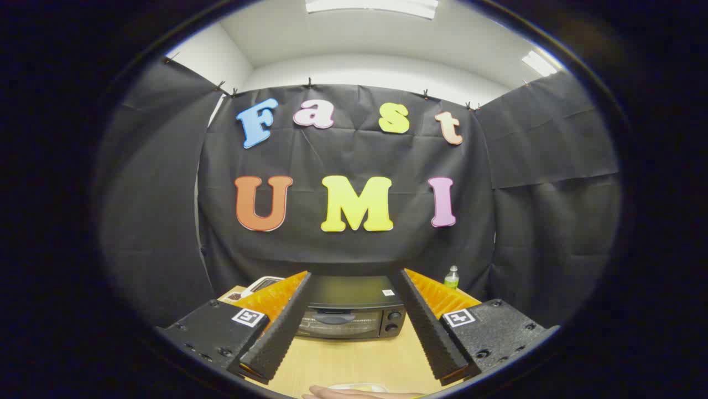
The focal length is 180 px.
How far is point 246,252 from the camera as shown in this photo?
778mm

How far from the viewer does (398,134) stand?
995 millimetres

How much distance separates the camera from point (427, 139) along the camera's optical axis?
100.2 cm

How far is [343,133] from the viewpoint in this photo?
3.120 ft

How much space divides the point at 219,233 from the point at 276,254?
363mm

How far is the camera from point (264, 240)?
80.5cm

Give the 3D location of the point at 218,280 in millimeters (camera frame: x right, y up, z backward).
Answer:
(-801, -481, -720)

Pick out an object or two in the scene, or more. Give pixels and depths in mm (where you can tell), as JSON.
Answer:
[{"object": "wooden table", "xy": [354, 360]}, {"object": "small green bottle", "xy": [452, 277], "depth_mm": 601}, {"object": "dark toaster oven", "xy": [348, 314]}]

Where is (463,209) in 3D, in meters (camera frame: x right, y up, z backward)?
(0.640, -0.017, -0.981)

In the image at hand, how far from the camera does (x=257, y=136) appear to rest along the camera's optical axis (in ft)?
2.88

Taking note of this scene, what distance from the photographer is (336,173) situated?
36.73 inches

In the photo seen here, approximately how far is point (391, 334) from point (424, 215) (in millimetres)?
713

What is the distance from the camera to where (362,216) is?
0.90 metres

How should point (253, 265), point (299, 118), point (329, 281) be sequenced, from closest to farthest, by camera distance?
point (329, 281)
point (253, 265)
point (299, 118)

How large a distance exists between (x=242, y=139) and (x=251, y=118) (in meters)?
0.18

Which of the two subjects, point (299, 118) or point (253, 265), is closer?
point (253, 265)

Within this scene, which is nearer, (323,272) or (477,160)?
(323,272)

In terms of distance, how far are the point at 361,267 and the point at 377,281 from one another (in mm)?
344
